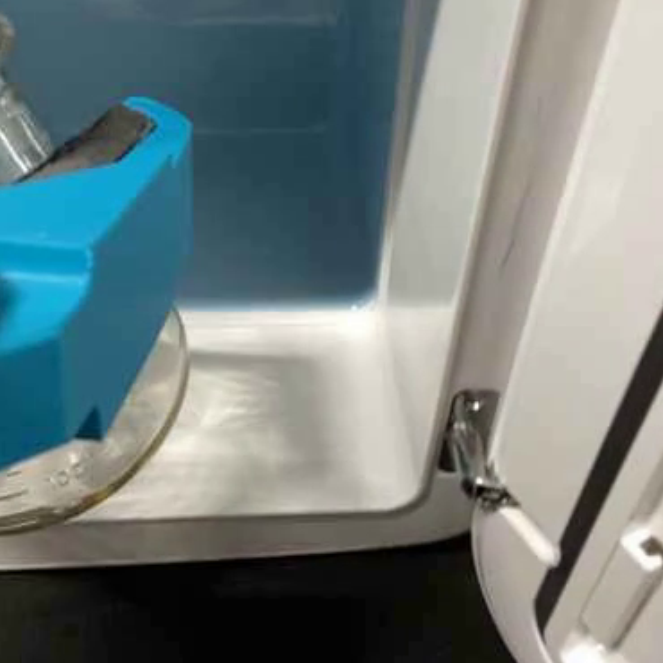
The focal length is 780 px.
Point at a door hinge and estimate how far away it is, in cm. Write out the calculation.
Position in the image: (473, 405)
Edges: (467, 391), (486, 510)
Size in the image = √((486 − 467)² + (510 − 391)²) = 121 px
Real size ≈ 2.9 cm
Distance = focal length × real size ÷ size in the image = 780 × 2.9 ÷ 121 = 18.7 cm
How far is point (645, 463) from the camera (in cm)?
14.5
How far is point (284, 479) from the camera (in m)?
0.229
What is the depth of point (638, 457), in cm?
14.6
